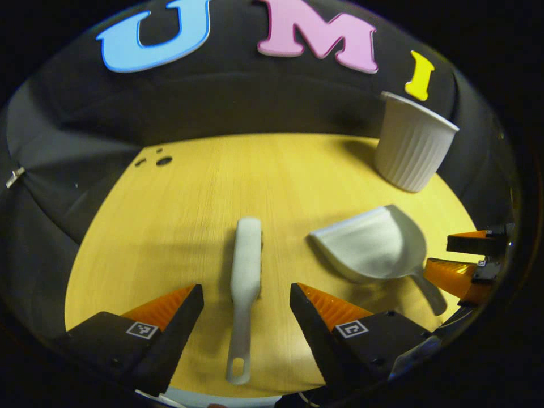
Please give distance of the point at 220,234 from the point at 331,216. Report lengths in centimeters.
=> 20.4
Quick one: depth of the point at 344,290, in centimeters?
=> 23.0
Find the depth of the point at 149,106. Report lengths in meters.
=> 0.356
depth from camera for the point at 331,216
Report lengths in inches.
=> 12.9
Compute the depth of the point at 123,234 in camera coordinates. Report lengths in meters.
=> 0.269
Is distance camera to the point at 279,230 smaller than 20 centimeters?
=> nope
